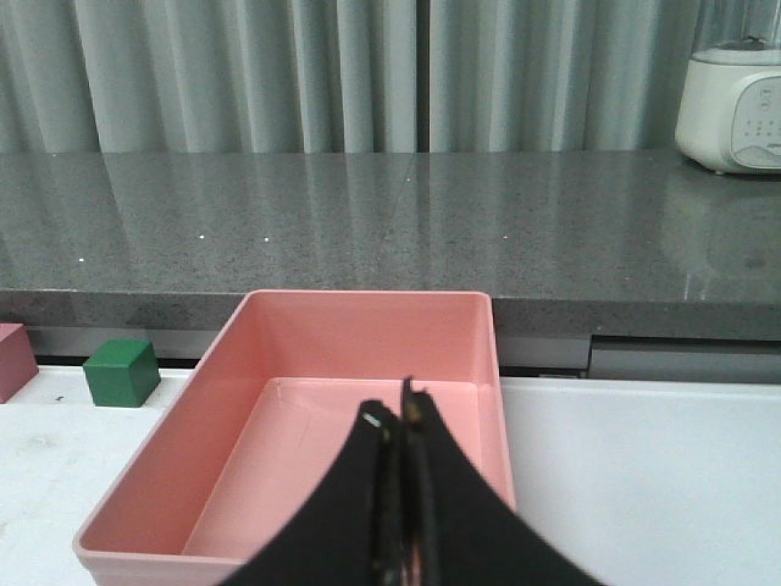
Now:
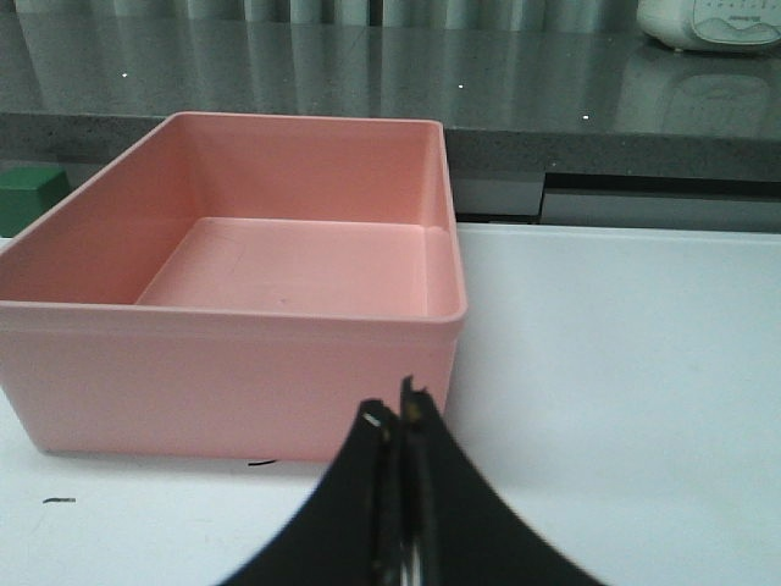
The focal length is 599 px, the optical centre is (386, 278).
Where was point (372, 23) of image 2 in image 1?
[420, 149]
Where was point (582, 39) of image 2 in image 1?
[622, 160]
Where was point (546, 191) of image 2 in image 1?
[593, 347]
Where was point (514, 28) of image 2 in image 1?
[555, 147]
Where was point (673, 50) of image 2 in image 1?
[712, 172]
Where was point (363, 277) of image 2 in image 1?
hidden
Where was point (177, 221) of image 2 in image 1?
[250, 392]
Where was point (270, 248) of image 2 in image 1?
[333, 415]
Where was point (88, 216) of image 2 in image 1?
[180, 423]
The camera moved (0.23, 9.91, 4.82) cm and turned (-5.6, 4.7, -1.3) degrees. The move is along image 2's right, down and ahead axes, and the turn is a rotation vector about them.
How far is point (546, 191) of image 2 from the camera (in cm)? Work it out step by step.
In image 1: (593, 347)
Lens distortion: small
Without the rotation = (593, 347) rotated by (5.6, -4.7, 1.3) degrees = (537, 291)
Parallax in y = 291 − 191 = 100 px
Pixels from centre = 291 − 278 = 13 px
Depth = (focal length × move down − pixels from centre × move ahead) / parallax = (599 × 9.91 − 13 × 4.82) / 100 = (5936.09 − 62.66) / 100 = 5873.43 / 100 = 58.7 cm
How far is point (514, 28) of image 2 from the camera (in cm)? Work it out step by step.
In image 1: (555, 147)
Lens distortion: small
Without the rotation = (555, 147) rotated by (5.6, -4.7, 1.3) degrees = (510, 91)
Parallax in y = 91 − 28 = 63 px
Pixels from centre = 91 − 278 = -187 px
Depth = (focal length × move down − pixels from centre × move ahead) / parallax = (599 × 9.91 − (-187) × 4.82) / 63 = (5936.09 − (-901.34)) / 63 = 6837.43 / 63 = 108.5 cm
